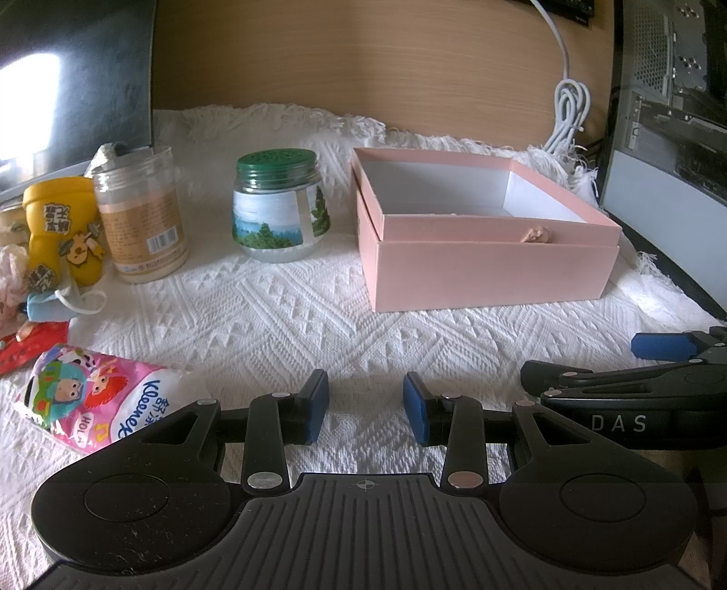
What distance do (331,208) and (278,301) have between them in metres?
0.164

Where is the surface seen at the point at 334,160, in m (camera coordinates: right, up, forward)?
(-0.034, 0.158, 0.365)

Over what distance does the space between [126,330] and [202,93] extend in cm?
33.1

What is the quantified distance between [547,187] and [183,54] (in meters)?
0.476

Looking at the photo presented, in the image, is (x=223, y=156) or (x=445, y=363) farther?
(x=223, y=156)

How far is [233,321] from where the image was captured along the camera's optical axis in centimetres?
21.0

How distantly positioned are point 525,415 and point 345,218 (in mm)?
288

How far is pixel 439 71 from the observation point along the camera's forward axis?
1.164 feet

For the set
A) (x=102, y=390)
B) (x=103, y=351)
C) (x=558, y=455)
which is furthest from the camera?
(x=103, y=351)

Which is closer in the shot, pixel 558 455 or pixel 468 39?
pixel 558 455

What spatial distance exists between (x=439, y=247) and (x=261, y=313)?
0.120 meters

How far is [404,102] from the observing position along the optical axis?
0.380 metres

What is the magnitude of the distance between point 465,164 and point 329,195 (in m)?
0.161

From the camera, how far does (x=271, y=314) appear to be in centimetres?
21.6

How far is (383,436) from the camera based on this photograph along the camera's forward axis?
0.479 feet

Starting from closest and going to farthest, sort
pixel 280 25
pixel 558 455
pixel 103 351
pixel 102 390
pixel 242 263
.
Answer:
pixel 558 455 < pixel 102 390 < pixel 103 351 < pixel 242 263 < pixel 280 25

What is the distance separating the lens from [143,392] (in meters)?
0.121

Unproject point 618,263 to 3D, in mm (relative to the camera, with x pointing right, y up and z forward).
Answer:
(257, 36, 273)

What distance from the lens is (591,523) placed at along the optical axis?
0.133 feet

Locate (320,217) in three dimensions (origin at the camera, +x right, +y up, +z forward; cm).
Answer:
(-3.5, 6.6, 26.4)

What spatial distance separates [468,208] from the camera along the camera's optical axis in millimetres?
384

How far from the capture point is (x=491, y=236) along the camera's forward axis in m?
0.198

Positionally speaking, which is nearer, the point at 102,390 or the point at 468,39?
the point at 102,390
